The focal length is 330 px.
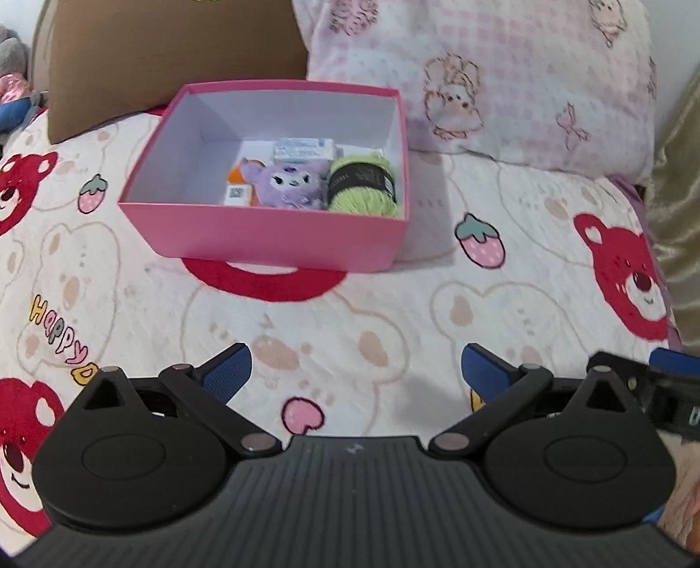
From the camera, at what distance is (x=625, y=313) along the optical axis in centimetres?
34.7

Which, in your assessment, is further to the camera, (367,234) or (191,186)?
(191,186)

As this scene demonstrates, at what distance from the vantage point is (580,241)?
1.314 feet

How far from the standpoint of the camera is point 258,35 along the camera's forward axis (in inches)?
15.17

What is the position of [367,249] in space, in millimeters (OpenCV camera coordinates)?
(17, -33, 320)

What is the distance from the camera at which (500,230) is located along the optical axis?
1.312ft

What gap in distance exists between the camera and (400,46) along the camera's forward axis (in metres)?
0.356

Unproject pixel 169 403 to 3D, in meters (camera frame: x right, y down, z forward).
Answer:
(-0.055, 0.037, 0.085)

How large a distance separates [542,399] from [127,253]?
1.446 feet

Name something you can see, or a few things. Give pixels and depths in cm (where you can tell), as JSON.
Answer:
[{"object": "purple plush toy", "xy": [289, 181], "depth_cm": 34.0}, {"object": "bear-print bedspread", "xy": [349, 315], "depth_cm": 34.0}, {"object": "small white packet", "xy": [302, 146], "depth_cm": 41.1}, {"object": "pink box", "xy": [269, 237], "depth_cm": 30.7}, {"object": "black band", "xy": [362, 181]}, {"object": "brown pillow", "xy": [171, 55], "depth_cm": 38.5}]

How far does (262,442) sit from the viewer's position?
0.204ft

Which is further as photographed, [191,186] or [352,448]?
[191,186]

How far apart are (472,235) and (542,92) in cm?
26.3

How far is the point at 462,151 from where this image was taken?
444mm

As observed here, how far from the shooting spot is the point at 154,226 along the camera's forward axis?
0.296 meters

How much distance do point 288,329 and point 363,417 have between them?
115 millimetres

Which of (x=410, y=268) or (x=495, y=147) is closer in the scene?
(x=410, y=268)

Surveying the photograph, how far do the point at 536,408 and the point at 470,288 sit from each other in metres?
0.295
